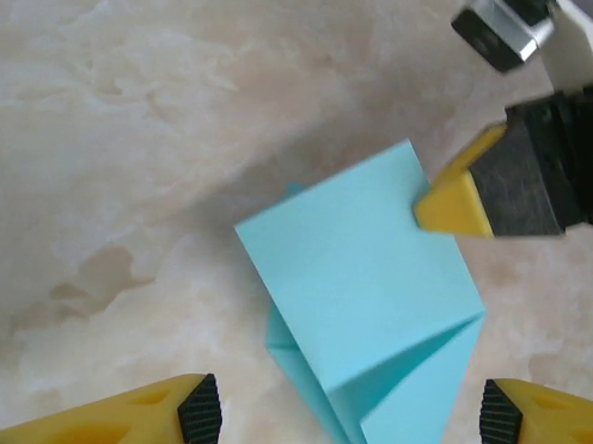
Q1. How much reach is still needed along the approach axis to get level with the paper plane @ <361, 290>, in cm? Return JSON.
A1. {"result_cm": 13.4}

